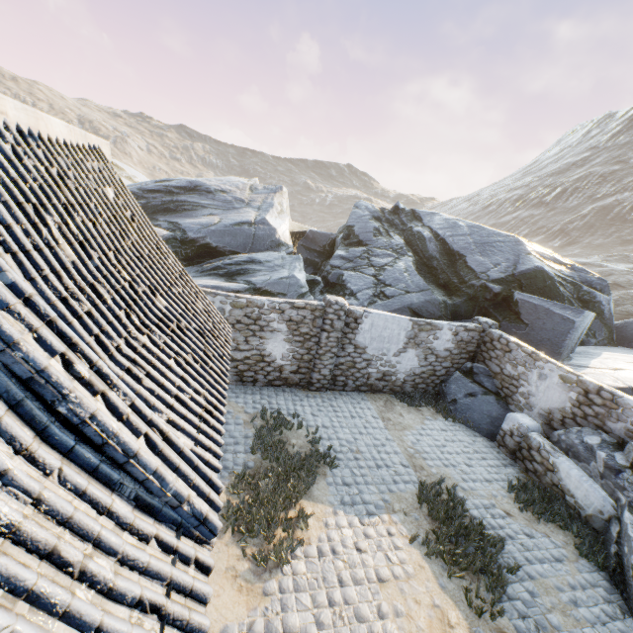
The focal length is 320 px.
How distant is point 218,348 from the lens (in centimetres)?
532

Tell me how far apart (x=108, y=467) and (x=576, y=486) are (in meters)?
10.1

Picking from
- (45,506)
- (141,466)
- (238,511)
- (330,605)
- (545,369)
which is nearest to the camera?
(45,506)

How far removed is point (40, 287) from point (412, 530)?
7.33 metres

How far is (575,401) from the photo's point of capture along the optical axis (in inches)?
344

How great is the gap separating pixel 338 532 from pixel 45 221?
6.62m

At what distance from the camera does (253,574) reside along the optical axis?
5.09 meters

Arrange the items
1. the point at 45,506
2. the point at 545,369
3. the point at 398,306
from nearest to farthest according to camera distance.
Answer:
the point at 45,506 < the point at 545,369 < the point at 398,306

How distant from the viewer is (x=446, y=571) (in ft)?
19.0

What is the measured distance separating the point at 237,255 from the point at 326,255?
682 cm

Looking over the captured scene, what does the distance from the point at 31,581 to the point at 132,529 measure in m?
0.69

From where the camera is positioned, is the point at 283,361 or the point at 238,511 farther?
the point at 283,361

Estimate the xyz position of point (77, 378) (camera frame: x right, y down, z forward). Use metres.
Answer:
(-1.58, 0.41, 2.09)

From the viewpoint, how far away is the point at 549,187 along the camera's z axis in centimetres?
7794

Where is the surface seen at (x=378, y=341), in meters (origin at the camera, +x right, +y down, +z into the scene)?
(2.12, 0.86, 10.84)

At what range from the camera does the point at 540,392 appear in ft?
31.5

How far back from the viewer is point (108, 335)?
9.95ft

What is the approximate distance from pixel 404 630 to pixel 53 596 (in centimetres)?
543

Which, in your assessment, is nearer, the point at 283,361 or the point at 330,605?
the point at 330,605

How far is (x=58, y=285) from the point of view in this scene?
2.68 m

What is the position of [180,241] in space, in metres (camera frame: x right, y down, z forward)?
(-7.08, -3.89, 16.48)

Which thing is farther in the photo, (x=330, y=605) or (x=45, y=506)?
(x=330, y=605)

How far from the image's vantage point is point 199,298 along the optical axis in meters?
5.91
